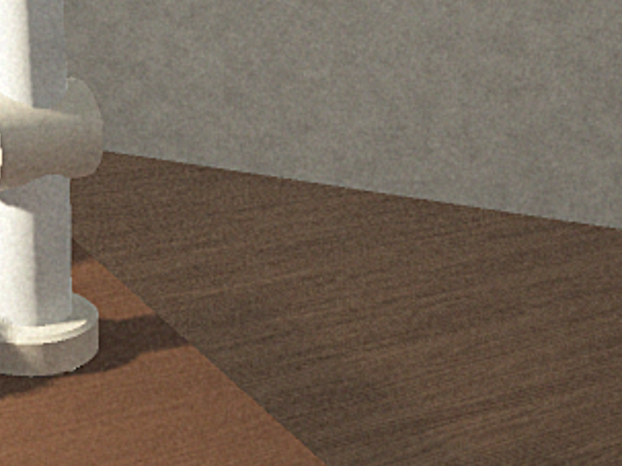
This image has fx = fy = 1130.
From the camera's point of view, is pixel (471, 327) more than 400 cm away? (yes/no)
no

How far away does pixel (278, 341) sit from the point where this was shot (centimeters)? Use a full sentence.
The distance between the lens and pixel (278, 341) is 246 cm.

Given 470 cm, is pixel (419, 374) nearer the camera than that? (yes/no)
yes

